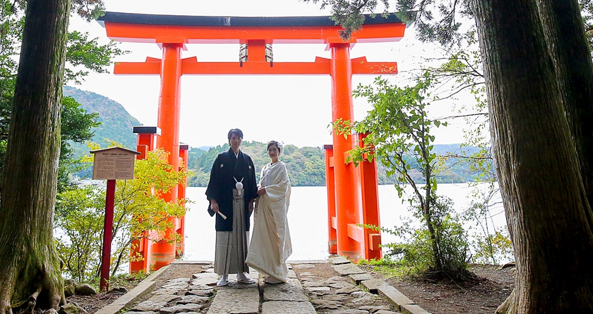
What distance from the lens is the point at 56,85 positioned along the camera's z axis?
3312 mm

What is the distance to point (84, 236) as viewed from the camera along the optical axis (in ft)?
15.1

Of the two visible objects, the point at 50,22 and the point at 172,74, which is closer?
the point at 50,22

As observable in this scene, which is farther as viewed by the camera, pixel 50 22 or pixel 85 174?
pixel 85 174

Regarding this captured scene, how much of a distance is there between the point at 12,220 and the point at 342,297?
3.11 metres

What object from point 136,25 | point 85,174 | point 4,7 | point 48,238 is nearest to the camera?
point 48,238

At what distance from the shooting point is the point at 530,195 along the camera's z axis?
7.65 ft

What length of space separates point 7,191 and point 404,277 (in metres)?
4.20

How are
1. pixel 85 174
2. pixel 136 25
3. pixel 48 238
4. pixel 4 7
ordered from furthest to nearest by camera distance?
pixel 136 25, pixel 85 174, pixel 4 7, pixel 48 238

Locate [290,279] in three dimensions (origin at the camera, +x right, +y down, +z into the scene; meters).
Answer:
(-0.11, 1.50, 4.68)

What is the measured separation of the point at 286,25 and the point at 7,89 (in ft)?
19.7

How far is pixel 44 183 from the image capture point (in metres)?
3.14

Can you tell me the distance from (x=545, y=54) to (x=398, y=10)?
3963mm

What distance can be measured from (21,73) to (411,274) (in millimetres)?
4582

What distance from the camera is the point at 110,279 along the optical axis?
4.59 meters

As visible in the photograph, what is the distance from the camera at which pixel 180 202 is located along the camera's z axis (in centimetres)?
637

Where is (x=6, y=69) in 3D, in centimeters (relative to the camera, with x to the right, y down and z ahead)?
(-332, -100, 378)

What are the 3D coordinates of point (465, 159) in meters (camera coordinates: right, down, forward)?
(2.12, 0.02, 4.98)

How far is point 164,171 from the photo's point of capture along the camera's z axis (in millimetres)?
5531

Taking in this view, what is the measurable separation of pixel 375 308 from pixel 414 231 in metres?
1.40

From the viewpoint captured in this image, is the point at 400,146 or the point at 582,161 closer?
the point at 582,161

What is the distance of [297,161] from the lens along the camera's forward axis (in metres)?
16.1

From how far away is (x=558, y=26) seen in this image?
3.89m
